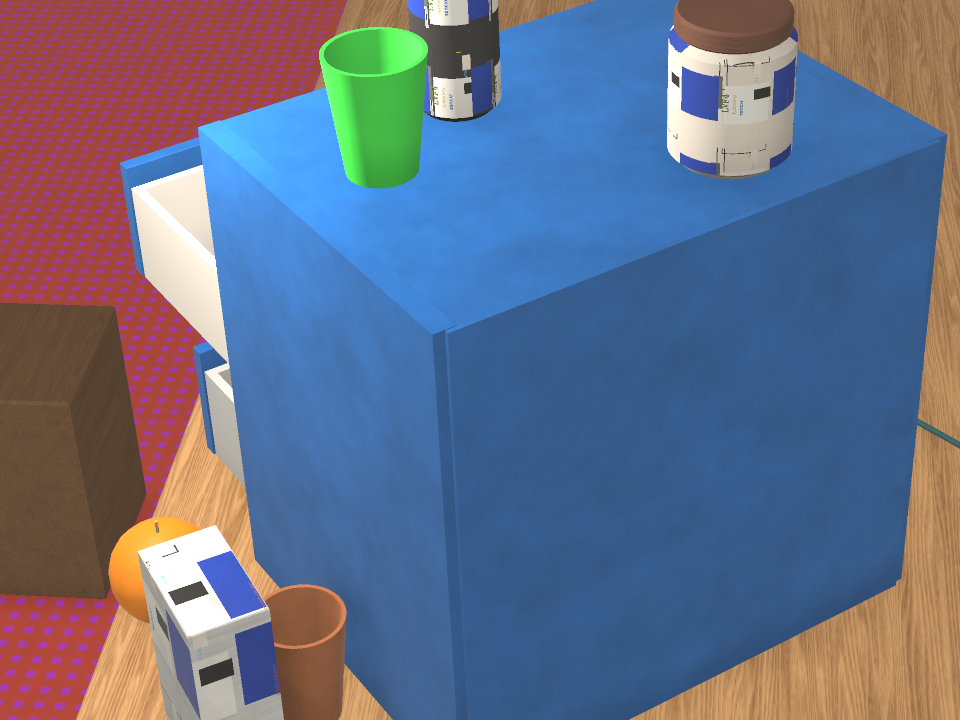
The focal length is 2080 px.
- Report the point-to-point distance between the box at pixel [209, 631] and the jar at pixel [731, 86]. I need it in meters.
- 0.48 metres
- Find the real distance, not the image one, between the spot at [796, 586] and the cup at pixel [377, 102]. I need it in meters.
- 0.49 metres
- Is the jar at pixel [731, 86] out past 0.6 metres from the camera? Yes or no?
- yes
